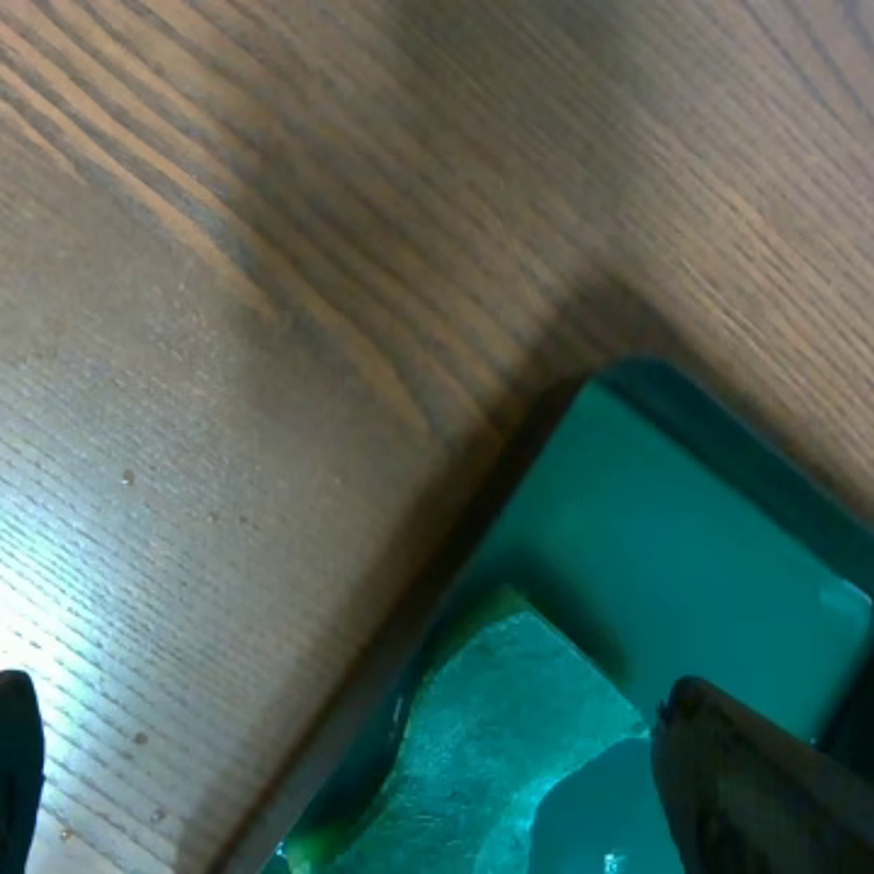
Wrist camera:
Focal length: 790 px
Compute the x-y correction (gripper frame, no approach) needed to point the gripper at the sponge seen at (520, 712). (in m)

Shift 0.056 m to the right and 0.120 m down.

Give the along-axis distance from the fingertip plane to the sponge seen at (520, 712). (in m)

Something like 0.119 m.

